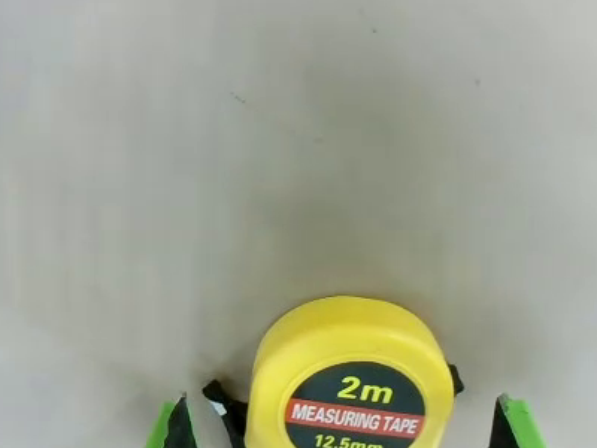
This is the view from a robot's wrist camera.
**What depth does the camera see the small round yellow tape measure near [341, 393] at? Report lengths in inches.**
Roughly 5.5 in.

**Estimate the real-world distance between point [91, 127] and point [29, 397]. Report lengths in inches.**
It comes to 3.9 in.

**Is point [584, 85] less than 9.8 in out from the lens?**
yes

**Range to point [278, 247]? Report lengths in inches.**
Looks like 5.9 in.

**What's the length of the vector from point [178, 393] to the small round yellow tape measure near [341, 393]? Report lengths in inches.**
Roughly 2.3 in.

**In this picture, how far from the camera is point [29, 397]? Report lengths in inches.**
I'd say 6.7 in.

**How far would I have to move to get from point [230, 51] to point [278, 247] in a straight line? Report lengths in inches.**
That's roughly 2.1 in.

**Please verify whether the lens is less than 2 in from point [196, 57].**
no

